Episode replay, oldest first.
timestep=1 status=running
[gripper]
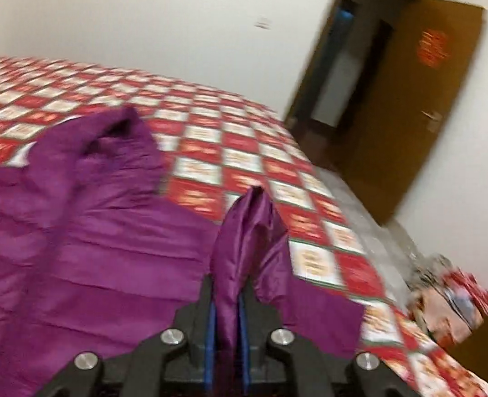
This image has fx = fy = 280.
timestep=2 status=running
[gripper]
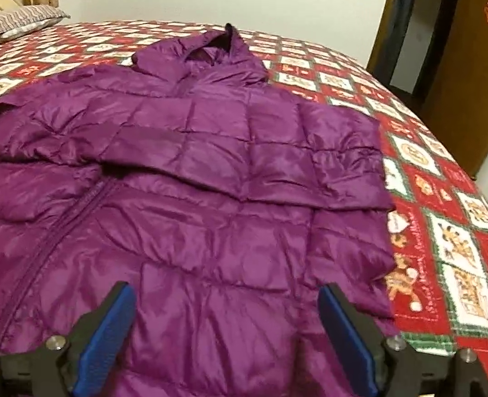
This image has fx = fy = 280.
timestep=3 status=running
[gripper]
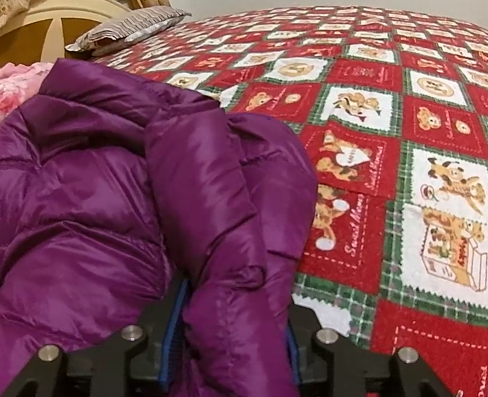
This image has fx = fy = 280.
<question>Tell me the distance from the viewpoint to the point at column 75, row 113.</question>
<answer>13.6 cm, roughly.</answer>
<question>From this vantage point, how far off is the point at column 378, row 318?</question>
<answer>About 11.3 cm from the camera.</answer>
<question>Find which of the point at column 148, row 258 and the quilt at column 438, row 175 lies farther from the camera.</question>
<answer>That's the quilt at column 438, row 175.</answer>
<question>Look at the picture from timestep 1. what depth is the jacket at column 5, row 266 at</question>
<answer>The camera is 19.7 cm from the jacket at column 5, row 266.</answer>
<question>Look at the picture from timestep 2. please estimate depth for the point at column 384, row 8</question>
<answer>About 160.7 cm from the camera.</answer>
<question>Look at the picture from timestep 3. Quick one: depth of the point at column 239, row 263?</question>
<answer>Roughly 8.7 cm from the viewpoint.</answer>
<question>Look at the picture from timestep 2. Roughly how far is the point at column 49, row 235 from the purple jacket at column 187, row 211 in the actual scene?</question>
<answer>It comes to 8.7 cm.</answer>
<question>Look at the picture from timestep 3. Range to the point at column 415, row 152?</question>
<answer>The depth is 19.5 cm.</answer>
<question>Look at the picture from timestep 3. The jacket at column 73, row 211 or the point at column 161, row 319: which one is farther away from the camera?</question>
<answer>I think the jacket at column 73, row 211.</answer>
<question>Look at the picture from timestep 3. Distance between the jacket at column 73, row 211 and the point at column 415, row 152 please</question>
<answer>Looks like 23.6 cm.</answer>
